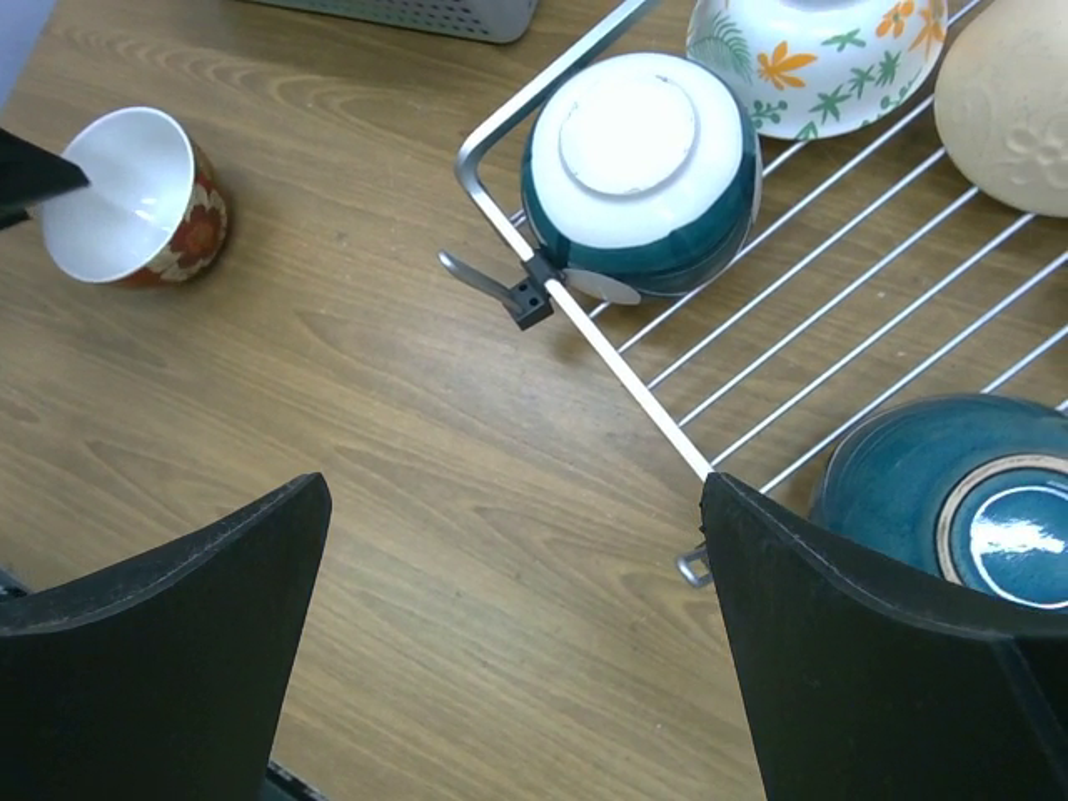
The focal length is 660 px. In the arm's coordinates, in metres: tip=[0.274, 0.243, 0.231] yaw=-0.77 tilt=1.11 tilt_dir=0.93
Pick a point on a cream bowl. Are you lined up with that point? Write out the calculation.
Cream bowl: at (1010, 100)
Where the gripper would land if lowered vertically: (628, 527)
Gap right in the picture ≈ 0.173 m
Gap up in the picture ≈ 0.164 m
Picture right, in the arm's axes = (cos(yaw), sin(yaw)) = (cos(-0.77), sin(-0.77)) = (0.718, -0.696)
Picture up, in the arm's axes = (-sin(yaw), cos(yaw)) = (0.696, 0.718)
Move = gap right * picture right + gap up * picture up = 0.173 * (0.718, -0.696) + 0.164 * (0.696, 0.718) = (0.238, -0.003) m
Goal = tip + move = (0.274, 0.243) + (0.238, -0.003) = (0.512, 0.240) m
Distance to move = sqrt(0.238^2 + (-0.003)^2) = 0.238 m
Lined up (within 0.02 m)? 0.238 >= 0.02, so no
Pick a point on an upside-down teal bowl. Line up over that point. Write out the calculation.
Upside-down teal bowl: at (636, 167)
Where the gripper would land if lowered vertically: (628, 527)
Gap right in the picture ≈ 0.023 m
Gap up in the picture ≈ 0.141 m
Picture right, in the arm's axes = (cos(yaw), sin(yaw)) = (cos(-0.77), sin(-0.77)) = (0.718, -0.696)
Picture up, in the arm's axes = (-sin(yaw), cos(yaw)) = (0.696, 0.718)
Move = gap right * picture right + gap up * picture up = 0.023 * (0.718, -0.696) + 0.141 * (0.696, 0.718) = (0.115, 0.085) m
Goal = tip + move = (0.274, 0.243) + (0.115, 0.085) = (0.389, 0.328) m
Distance to move = sqrt(0.115^2 + 0.085^2) = 0.143 m
Already lined up (within 0.02 m)? 0.143 >= 0.02, so no
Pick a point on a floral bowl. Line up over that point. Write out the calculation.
Floral bowl: at (818, 50)
Where the gripper would land if lowered vertically: (628, 527)
Gap right in the picture ≈ 0.103 m
Gap up in the picture ≈ 0.199 m
Picture right, in the arm's axes = (cos(yaw), sin(yaw)) = (cos(-0.77), sin(-0.77)) = (0.718, -0.696)
Picture up, in the arm's axes = (-sin(yaw), cos(yaw)) = (0.696, 0.718)
Move = gap right * picture right + gap up * picture up = 0.103 * (0.718, -0.696) + 0.199 * (0.696, 0.718) = (0.212, 0.071) m
Goal = tip + move = (0.274, 0.243) + (0.212, 0.071) = (0.486, 0.314) m
Distance to move = sqrt(0.212^2 + 0.071^2) = 0.224 m
Already lined up (within 0.02 m)? 0.224 >= 0.02, so no
